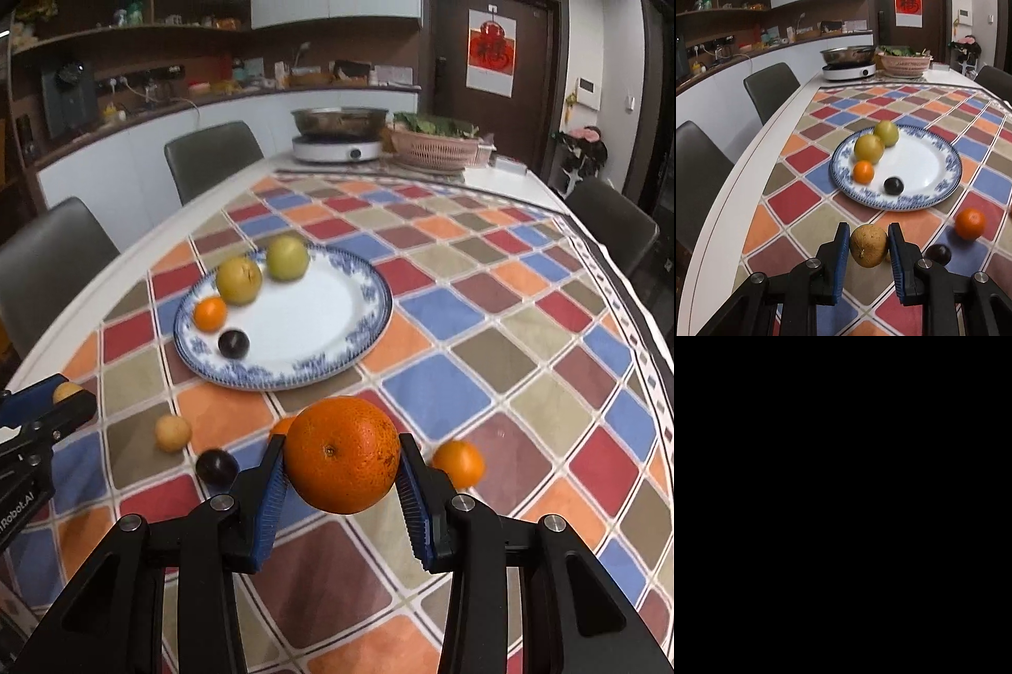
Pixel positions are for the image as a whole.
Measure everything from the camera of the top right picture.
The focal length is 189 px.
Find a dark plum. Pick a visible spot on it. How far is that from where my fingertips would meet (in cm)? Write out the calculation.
Where the fingertips would meet: pixel (868, 229), depth ≈ 13.1 cm
Dark plum: pixel (893, 185), depth ≈ 24.7 cm
Ahead = object depth − fingertip depth = 24.7 − 13.1 = 11.6 cm
Right of the fingertips ≈ 3.3 cm
Down from the fingertips ≈ -2.8 cm
Total distance = √(ahead² + right² + down²) = √(11.6² + 3.3² + (-2.8)²) = 12.4 cm
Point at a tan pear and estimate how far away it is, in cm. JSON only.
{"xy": [869, 245], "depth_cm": 10.6}
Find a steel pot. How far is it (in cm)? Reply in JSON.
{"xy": [849, 61], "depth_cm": 67.8}
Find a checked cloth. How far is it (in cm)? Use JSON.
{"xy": [978, 132], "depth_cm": 38.5}
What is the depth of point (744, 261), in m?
0.192
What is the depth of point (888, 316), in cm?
15.0
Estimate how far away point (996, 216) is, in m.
0.221
